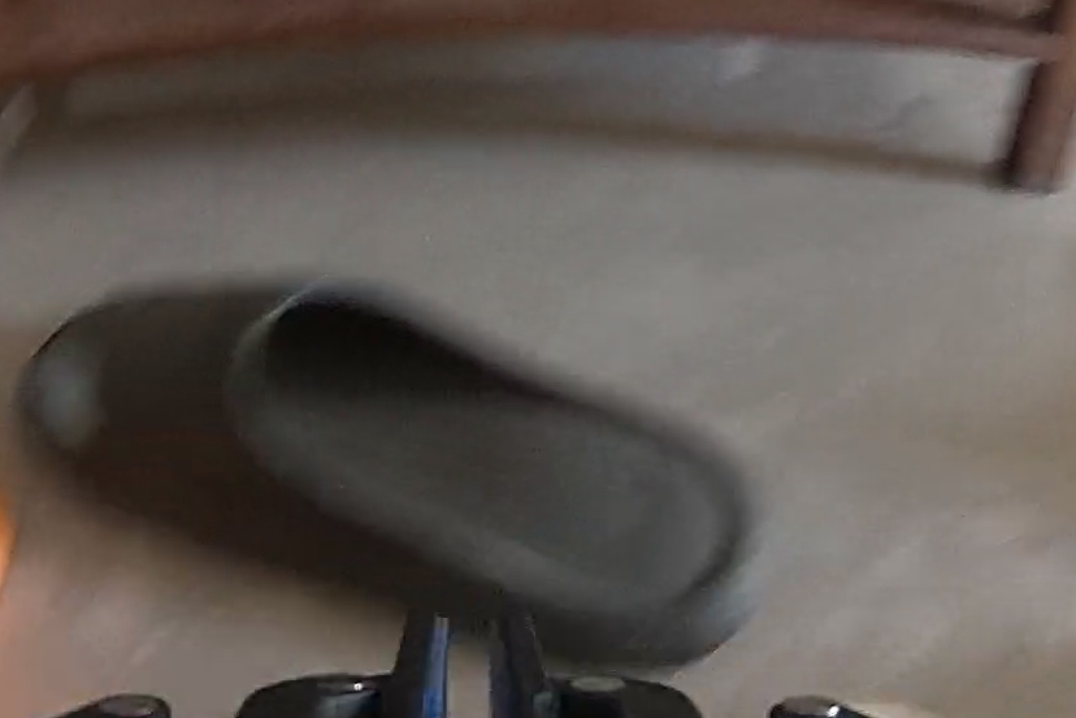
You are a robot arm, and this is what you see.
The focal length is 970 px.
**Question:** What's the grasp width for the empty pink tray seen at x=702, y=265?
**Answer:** I can't answer that: there isn't an empty pink tray in the photo.

**Question:** Is a black slipper in the frame? Yes or no?
**Answer:** yes

